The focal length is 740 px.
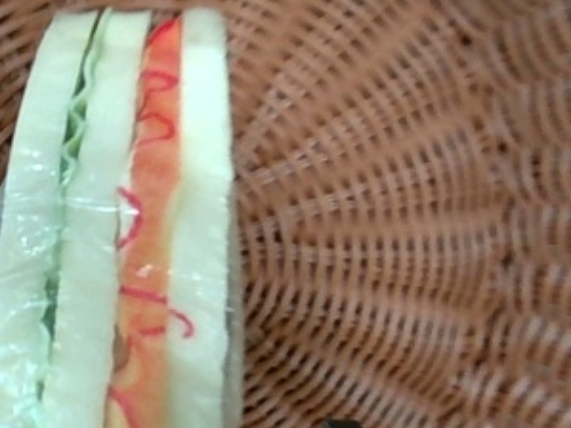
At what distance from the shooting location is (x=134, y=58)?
6.94 inches

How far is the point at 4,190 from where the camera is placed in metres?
0.155

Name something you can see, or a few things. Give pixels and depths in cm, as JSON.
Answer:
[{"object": "basket weave", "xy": [463, 163], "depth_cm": 23.2}]

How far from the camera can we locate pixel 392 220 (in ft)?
0.765

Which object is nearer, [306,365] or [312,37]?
[312,37]

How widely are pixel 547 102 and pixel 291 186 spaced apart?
75 mm

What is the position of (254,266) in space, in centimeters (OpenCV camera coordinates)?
(-1.0, 1.6, 23.0)

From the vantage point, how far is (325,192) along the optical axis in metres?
0.227

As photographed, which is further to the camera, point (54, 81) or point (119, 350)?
point (54, 81)

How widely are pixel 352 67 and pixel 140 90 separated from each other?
73mm

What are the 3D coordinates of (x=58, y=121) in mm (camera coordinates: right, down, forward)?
(-52, -21, 163)

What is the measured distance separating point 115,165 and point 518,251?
0.135m

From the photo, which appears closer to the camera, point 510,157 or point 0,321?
point 0,321

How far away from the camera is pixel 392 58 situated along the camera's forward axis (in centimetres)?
22.1

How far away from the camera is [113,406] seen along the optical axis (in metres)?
0.136

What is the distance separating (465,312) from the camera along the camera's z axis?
243mm

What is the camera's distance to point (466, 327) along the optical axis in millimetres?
245

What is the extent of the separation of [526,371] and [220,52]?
0.136 metres
